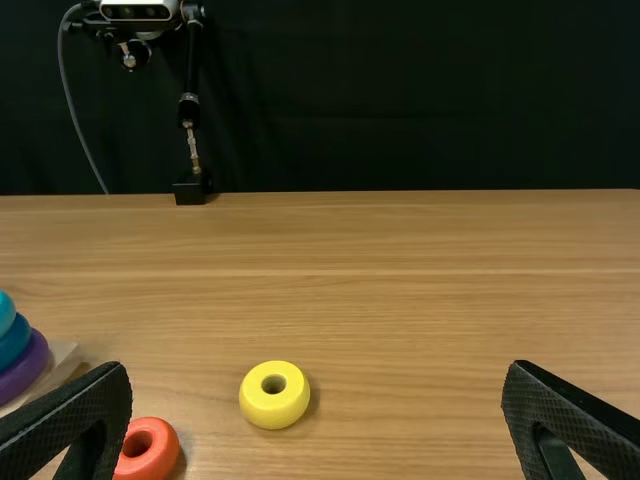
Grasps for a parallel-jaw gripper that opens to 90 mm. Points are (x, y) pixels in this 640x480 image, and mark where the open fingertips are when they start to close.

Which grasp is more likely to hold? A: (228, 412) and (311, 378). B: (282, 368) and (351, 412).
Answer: A

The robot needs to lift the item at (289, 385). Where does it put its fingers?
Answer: [[226, 410], [325, 393]]

